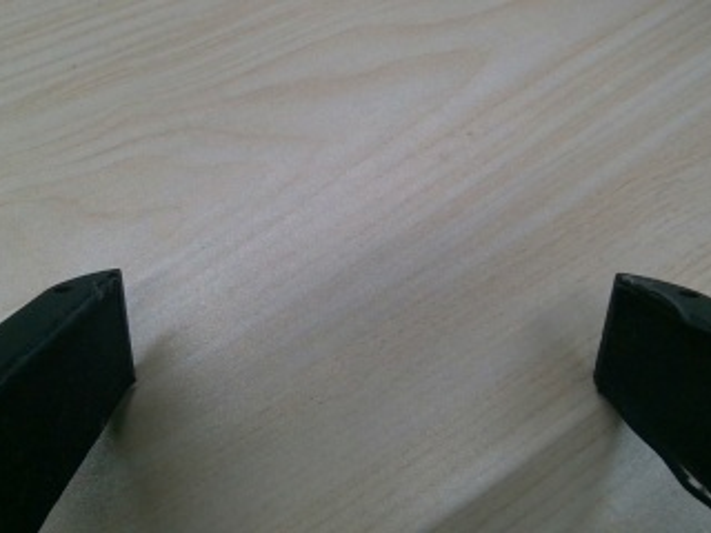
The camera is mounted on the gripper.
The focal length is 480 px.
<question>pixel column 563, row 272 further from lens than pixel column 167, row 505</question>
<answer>yes</answer>
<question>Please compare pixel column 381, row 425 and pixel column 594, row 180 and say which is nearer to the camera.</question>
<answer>pixel column 381, row 425</answer>
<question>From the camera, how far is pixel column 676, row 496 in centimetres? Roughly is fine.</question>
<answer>9 cm</answer>
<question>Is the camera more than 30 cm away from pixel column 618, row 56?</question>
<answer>no</answer>
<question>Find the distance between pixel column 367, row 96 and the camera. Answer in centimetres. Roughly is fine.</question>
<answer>13 cm</answer>
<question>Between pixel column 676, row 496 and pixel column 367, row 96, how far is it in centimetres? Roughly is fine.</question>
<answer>11 cm</answer>
